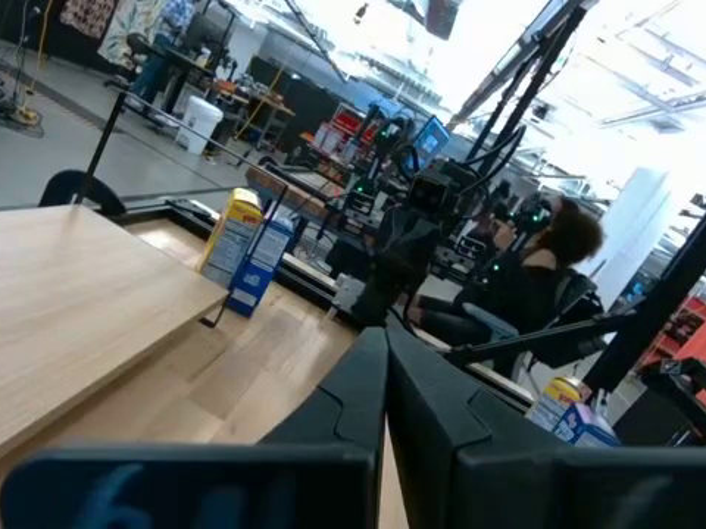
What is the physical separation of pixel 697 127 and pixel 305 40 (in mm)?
3914

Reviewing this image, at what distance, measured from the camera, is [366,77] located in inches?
197.33

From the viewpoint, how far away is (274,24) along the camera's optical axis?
502.1 cm

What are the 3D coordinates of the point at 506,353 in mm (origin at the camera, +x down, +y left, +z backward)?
(140, -241, -750)

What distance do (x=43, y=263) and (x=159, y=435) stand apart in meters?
0.169

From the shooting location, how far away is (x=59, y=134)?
147.83 inches

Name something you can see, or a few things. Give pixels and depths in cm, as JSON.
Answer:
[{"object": "table", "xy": [34, 301], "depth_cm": 32.9}]

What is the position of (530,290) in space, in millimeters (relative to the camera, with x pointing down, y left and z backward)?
(100, -689, -1860)

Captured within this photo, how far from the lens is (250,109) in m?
5.191

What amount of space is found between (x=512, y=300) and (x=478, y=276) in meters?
0.162

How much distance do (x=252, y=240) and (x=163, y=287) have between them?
0.156 m

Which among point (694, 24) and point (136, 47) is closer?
point (694, 24)

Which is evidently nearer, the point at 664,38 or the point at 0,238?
the point at 0,238

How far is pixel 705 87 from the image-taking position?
4.023m

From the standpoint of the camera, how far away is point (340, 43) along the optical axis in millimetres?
5030

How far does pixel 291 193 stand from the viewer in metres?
1.789

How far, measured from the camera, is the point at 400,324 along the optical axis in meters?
0.766

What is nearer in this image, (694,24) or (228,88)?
(694,24)
